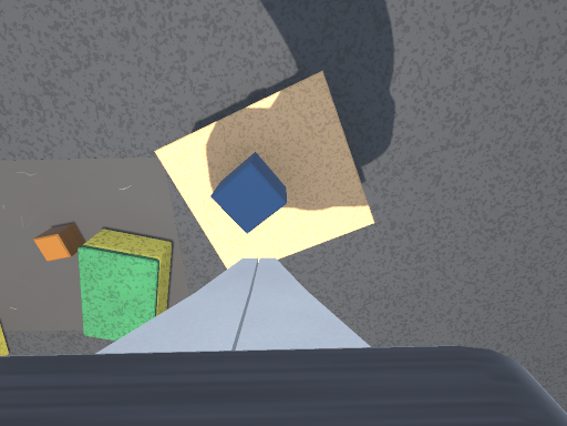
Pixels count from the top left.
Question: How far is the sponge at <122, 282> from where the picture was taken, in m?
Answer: 0.260 m, roughly.

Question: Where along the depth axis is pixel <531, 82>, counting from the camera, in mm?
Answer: 230 mm, roughly.

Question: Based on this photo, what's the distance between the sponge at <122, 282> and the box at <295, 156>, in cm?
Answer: 20.3 cm or so.

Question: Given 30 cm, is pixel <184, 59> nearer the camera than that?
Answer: yes

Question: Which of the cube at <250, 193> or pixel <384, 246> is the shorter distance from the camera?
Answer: Closer: the cube at <250, 193>

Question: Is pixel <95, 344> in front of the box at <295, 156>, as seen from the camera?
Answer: no

